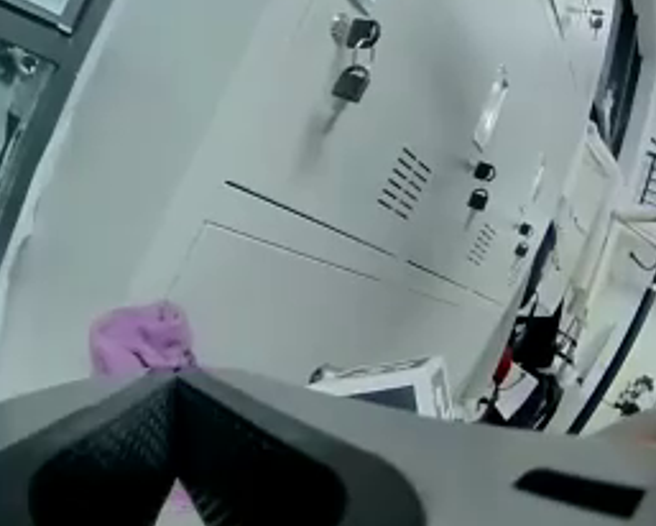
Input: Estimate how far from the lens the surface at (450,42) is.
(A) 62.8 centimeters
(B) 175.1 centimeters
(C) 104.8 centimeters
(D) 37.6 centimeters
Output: D
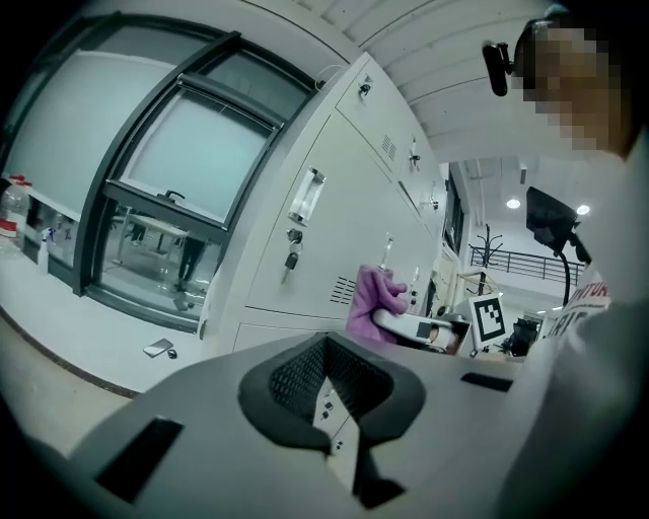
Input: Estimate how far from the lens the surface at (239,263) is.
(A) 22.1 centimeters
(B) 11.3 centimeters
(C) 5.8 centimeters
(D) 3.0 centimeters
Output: A
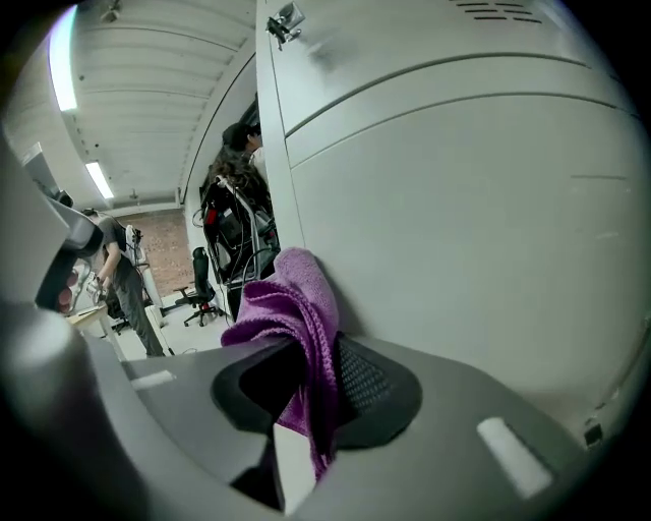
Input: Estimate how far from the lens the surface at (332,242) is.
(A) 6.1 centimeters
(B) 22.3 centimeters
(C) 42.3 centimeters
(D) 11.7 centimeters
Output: D
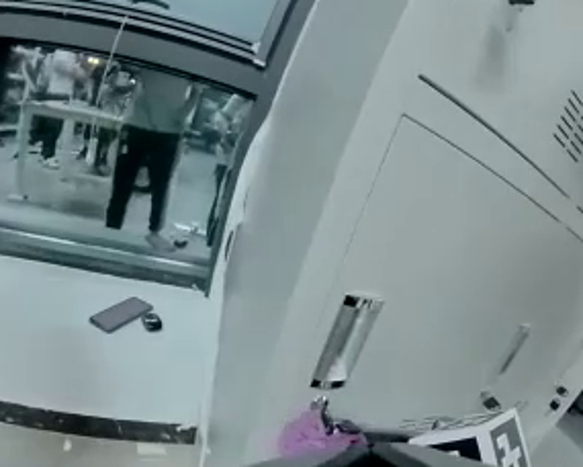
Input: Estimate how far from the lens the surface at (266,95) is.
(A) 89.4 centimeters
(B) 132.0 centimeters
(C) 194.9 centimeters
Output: A
